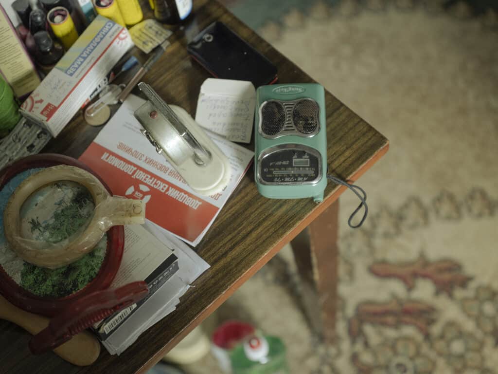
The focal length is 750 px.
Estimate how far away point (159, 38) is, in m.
0.88
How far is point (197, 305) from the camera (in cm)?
75.4
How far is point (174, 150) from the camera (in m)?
0.75
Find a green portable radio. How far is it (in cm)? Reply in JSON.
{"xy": [290, 141], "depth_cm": 76.3}
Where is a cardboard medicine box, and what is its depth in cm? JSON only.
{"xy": [77, 75], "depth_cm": 82.6}
